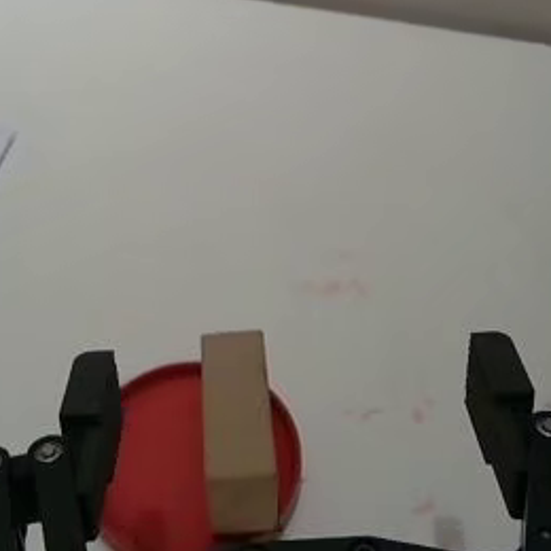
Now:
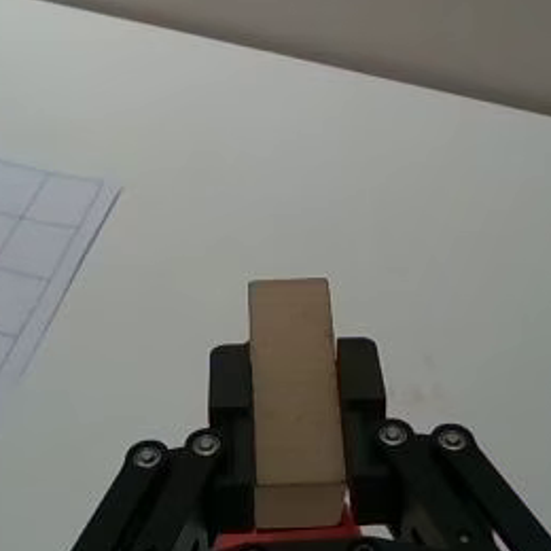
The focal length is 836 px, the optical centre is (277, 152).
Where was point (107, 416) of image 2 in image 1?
[11, 362]
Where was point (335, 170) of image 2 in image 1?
[237, 105]
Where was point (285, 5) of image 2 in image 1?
out of view
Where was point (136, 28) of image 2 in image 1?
out of view
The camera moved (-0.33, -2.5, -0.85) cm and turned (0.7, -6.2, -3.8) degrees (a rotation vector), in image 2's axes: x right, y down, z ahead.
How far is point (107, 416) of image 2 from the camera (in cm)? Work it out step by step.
In image 1: (11, 362)
Lens distortion: small
With the camera's turn undone = (11, 362) rotated by (-0.7, 6.2, 3.8) degrees = (94, 352)
Shift in y = 352 − 416 = -64 px
Pixels from centre = 352 − 152 = 200 px
Depth = (focal length × move down − pixels from centre × move ahead) / shift = (836 × (-2.5) − 200 × (-0.85)) / (-64) = (-2090 − (-170)) / (-64) = -1920 / (-64) = 30.0 cm
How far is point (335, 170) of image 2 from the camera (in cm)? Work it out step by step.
In image 1: (237, 105)
Lens distortion: small
With the camera's turn undone = (237, 105) rotated by (-0.7, 6.2, 3.8) degrees = (330, 116)
Shift in y = 116 − 170 = -54 px
Pixels from centre = 116 − 152 = -36 px
Depth = (focal length × move down − pixels from centre × move ahead) / shift = (836 × (-2.5) − (-36) × (-0.85)) / (-54) = (-2090 − 30.6) / (-54) = -2120.6 / (-54) = 39.3 cm
